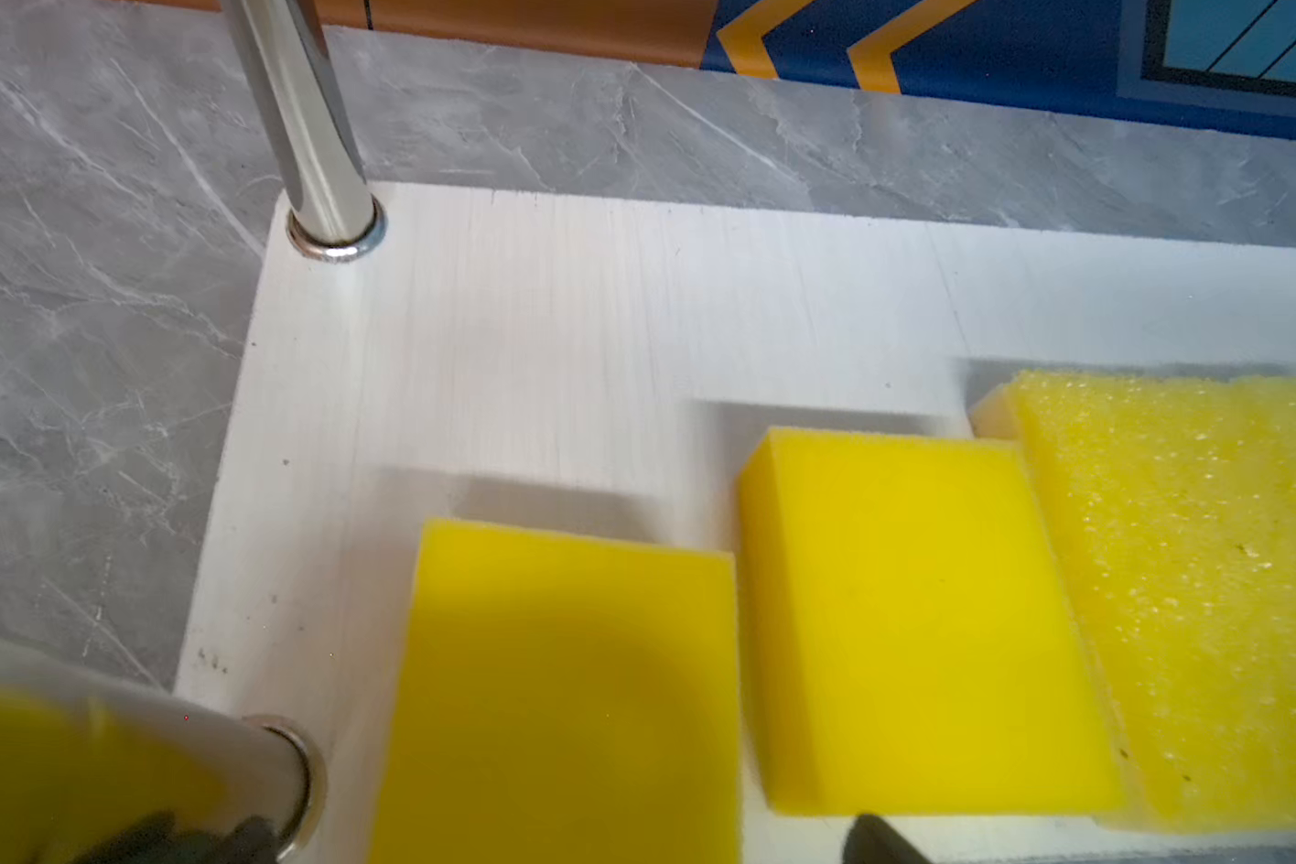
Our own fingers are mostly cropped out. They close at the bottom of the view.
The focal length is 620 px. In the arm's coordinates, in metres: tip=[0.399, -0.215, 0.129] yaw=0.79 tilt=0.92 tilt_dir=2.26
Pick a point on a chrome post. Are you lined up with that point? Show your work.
Chrome post: at (271, 49)
Where the gripper would land if lowered straight down: (544, 852)
Offset right in the picture ≈ -0.069 m
Offset up in the picture ≈ 0.158 m
Picture right, in the arm's axes = (cos(yaw), sin(yaw)) = (cos(0.79), sin(0.79)) = (0.704, 0.710)
Picture up, in the arm's axes = (-sin(yaw), cos(yaw)) = (-0.710, 0.704)
Move = offset right * picture right + offset up * picture up = -0.069 * (0.704, 0.710) + 0.158 * (-0.710, 0.704) = (-0.161, 0.062) m
New position = tip + move = (0.399, -0.215) + (-0.161, 0.062) = (0.238, -0.153) m
Distance to move = sqrt((-0.161)^2 + 0.062^2) = 0.173 m
Lined up (within 0.02 m)? 0.173 >= 0.02, so no
